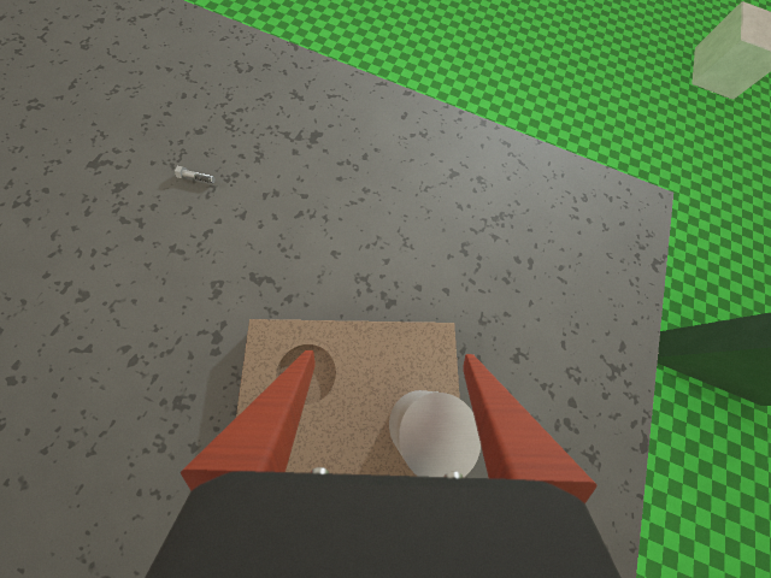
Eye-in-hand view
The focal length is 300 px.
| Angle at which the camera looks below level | 72° |
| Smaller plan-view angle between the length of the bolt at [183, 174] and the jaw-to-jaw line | 10° |
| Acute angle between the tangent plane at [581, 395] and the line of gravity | 90° |
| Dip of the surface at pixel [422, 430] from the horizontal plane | 0° |
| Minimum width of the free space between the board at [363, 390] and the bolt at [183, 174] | 12.9 centimeters |
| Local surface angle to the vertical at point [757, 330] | 0° |
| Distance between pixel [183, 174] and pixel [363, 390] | 23.1 centimeters |
